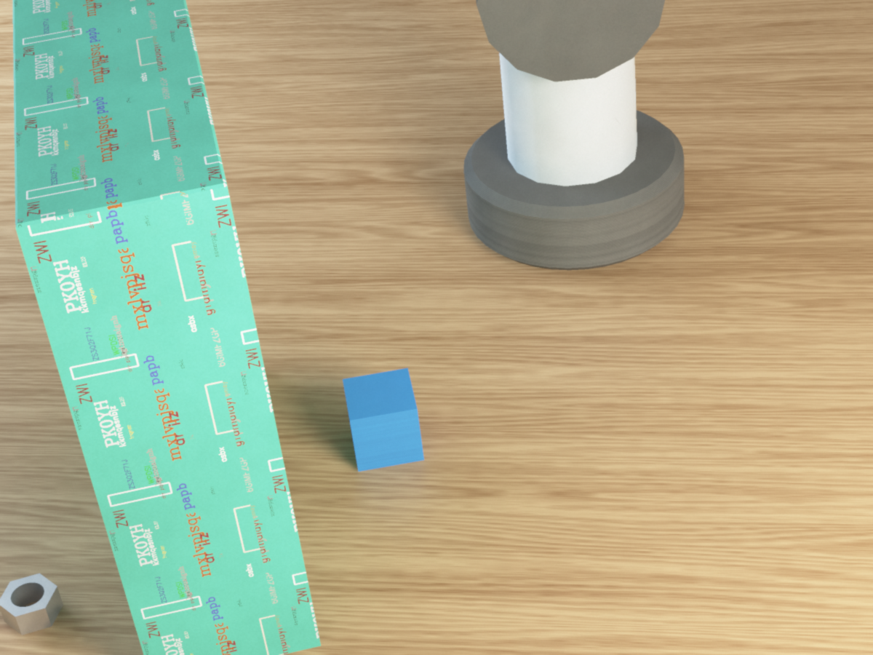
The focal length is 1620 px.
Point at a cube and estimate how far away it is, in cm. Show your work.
Location: (383, 419)
Opposite edges: (376, 373), (392, 465)
Size in pixels = √((392 - 376)² + (465 - 373)²) = 93 px
Actual size ≈ 3.8 cm
Depth = focal length × actual size / size in pixels = 1620 × 3.8 / 93 = 66.2 cm
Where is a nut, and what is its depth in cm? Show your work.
Location: (27, 595)
Opposite edges: (23, 577), (38, 630)
Size in pixels = √((38 - 23)² + (630 - 577)²) = 55 px
Actual size ≈ 2.1 cm
Depth = focal length × actual size / size in pixels = 1620 × 2.1 / 55 = 61.9 cm
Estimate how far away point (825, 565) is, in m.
0.588
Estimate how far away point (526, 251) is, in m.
0.750
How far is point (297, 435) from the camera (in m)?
0.676
